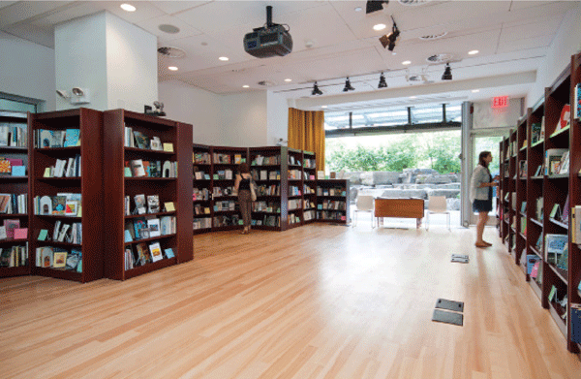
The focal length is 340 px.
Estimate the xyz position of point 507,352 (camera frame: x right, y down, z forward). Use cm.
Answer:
(156, 117, 241)

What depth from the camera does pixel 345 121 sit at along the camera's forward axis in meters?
11.0

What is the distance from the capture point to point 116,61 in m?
4.82

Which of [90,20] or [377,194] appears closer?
[90,20]

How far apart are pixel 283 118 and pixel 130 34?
5319mm

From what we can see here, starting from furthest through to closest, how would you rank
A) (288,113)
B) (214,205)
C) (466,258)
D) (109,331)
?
1. (288,113)
2. (214,205)
3. (466,258)
4. (109,331)

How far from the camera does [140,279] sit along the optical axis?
169 inches

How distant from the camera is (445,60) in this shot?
6.80 metres

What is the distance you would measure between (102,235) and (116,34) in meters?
2.86

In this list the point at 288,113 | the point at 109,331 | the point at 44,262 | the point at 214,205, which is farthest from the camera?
the point at 288,113

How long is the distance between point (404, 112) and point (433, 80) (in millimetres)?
2122

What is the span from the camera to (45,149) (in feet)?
14.5

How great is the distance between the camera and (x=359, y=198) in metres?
9.40

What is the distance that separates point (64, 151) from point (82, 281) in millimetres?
1785

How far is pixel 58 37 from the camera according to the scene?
199 inches

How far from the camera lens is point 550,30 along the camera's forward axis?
5.42 m

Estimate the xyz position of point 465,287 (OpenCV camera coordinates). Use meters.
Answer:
(2.04, 1.14, 3.91)

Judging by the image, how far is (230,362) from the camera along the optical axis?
2.29 m

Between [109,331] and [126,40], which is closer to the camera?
[109,331]

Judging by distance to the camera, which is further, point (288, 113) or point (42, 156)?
point (288, 113)

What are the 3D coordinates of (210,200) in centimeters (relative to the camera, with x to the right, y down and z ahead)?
(-194, 26, 813)

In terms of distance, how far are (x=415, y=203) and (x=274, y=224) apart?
142 inches

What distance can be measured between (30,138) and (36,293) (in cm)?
205
